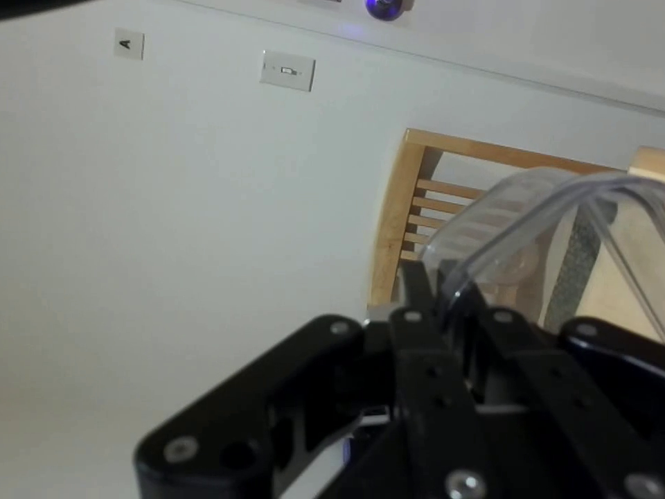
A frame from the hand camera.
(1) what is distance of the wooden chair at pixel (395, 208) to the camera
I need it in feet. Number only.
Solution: 4.0
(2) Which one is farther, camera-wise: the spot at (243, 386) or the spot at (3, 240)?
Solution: spot at (3, 240)
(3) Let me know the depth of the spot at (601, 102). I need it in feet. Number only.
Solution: 3.9
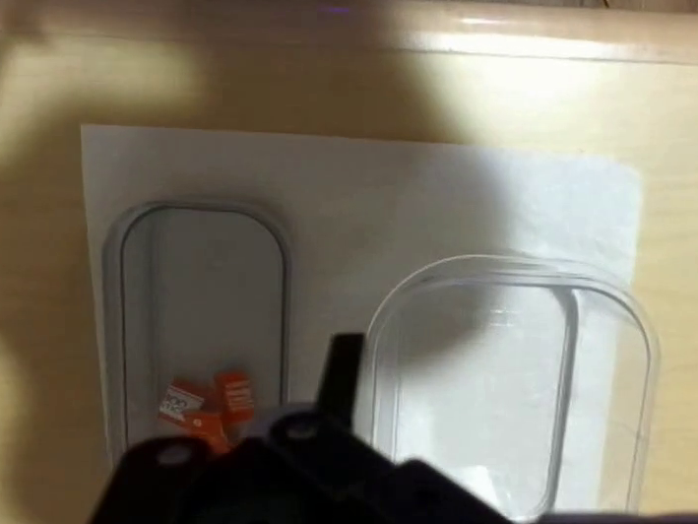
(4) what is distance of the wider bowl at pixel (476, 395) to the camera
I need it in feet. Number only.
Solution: 1.3
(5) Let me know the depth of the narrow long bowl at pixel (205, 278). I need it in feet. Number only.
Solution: 1.3
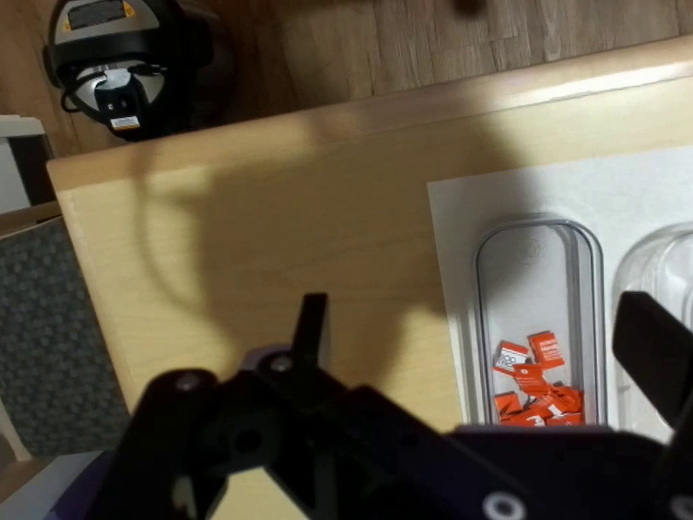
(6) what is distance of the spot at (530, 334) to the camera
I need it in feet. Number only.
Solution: 1.3
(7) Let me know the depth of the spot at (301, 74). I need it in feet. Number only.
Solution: 3.7
